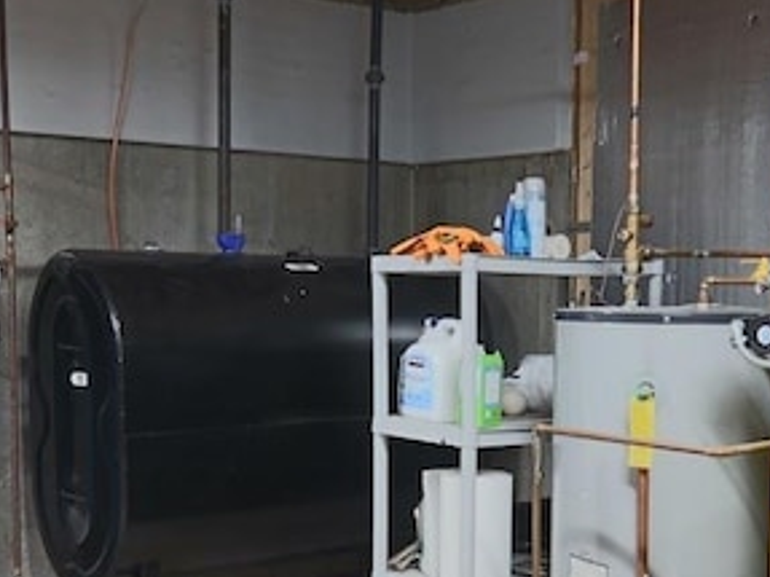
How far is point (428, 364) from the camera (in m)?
3.303
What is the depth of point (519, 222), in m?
3.350
